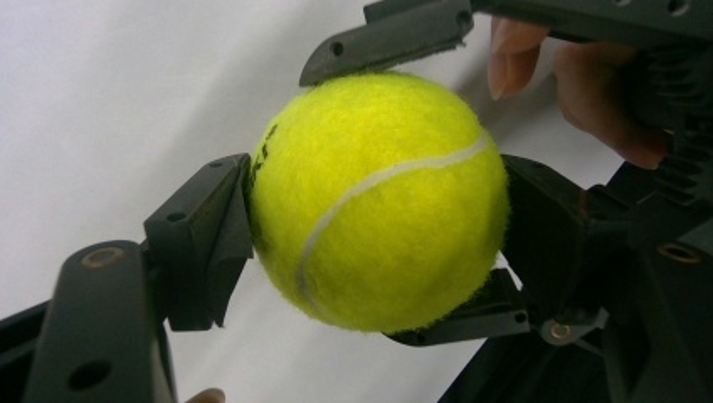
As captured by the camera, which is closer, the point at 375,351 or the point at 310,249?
the point at 310,249

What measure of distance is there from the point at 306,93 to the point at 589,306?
8.1 cm

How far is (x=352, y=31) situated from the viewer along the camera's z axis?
86 millimetres

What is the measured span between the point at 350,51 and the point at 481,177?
4.3 centimetres

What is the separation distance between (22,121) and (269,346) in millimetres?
144

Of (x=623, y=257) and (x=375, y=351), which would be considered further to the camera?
(x=375, y=351)

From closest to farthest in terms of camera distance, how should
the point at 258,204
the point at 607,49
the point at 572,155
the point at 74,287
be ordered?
the point at 74,287 < the point at 258,204 < the point at 607,49 < the point at 572,155

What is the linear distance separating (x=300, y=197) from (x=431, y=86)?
0.131 feet

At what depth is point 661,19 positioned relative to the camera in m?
0.08

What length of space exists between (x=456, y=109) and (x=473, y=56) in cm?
10.5

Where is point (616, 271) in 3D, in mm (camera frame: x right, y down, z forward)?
(54, 15, 75)

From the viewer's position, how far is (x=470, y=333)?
0.345ft

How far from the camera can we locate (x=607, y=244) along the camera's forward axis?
74mm

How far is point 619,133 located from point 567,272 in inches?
3.14

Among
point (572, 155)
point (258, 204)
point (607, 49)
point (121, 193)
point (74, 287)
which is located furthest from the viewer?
point (572, 155)

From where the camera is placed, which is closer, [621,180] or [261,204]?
[261,204]

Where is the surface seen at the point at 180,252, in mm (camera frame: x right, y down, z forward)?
(-34, 10, 71)

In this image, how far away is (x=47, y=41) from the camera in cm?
13.9

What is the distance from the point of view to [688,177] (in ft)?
0.30

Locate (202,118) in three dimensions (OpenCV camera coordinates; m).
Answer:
(-0.065, -0.035, 0.156)

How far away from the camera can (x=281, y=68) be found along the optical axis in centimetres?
15.7

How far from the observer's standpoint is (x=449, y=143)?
7.6cm

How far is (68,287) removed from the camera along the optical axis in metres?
0.06
